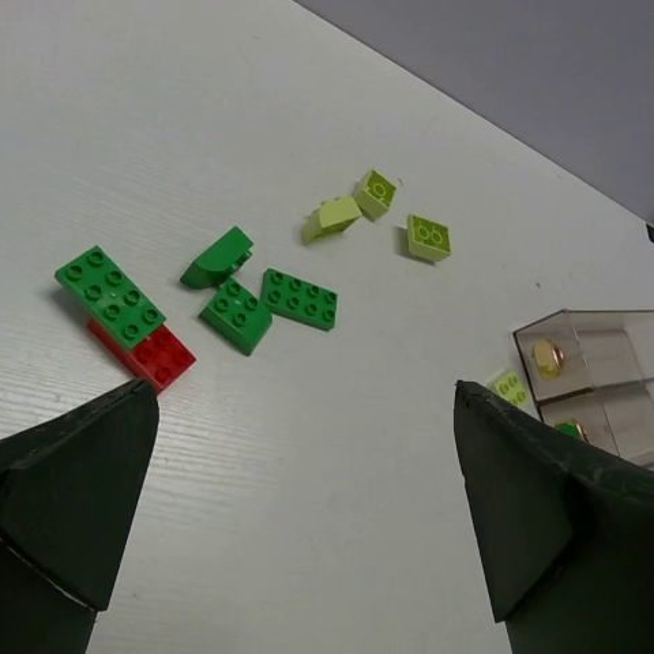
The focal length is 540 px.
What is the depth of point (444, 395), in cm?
48.0
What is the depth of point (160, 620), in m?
0.307
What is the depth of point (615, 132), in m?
0.683
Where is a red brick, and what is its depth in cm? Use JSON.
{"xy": [150, 350], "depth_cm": 33.7}
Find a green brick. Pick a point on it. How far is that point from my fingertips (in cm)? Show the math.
Where the fingertips would meet: at (302, 392), depth ≈ 14.9 cm
Green brick: at (111, 294), depth ≈ 32.7 cm
Forward = object depth - fingertip depth = 32.7 - 14.9 = 17.8 cm
Right of the fingertips ≈ -12.4 cm
Down from the fingertips ≈ -4.0 cm
Total distance = sqrt(forward^2 + right^2 + down^2) = sqrt(17.8^2 + (-12.4)^2 + (-4.0)^2) = 22.1 cm
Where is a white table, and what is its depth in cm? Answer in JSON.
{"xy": [60, 123], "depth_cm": 37.7}
